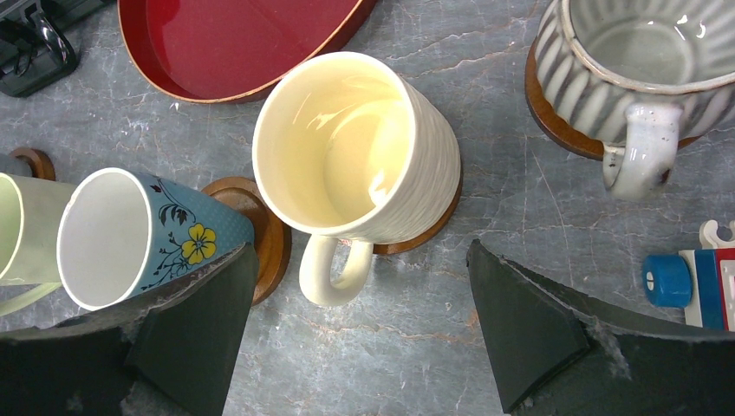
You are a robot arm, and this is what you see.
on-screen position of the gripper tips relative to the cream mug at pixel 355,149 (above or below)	below
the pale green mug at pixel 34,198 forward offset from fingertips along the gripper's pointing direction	99 mm
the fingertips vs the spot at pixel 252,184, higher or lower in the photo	lower
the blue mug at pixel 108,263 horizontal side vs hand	left
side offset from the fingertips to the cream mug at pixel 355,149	left by 5 mm
